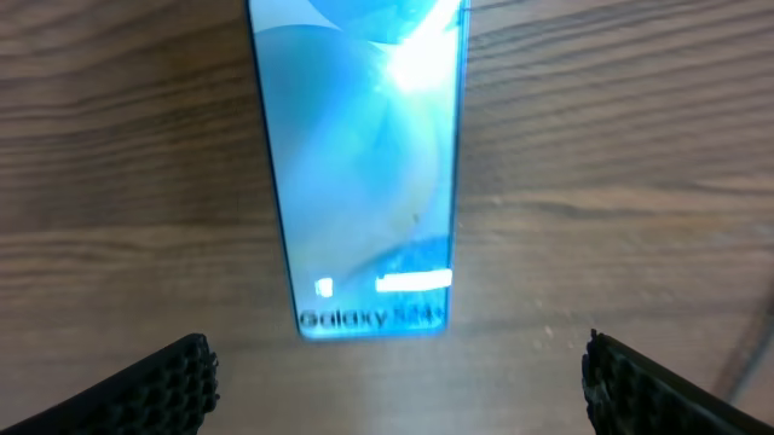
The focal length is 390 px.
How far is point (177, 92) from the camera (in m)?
0.146
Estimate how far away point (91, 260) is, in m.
0.175
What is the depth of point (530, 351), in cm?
21.7
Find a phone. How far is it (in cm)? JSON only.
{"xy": [358, 58], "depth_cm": 13.6}
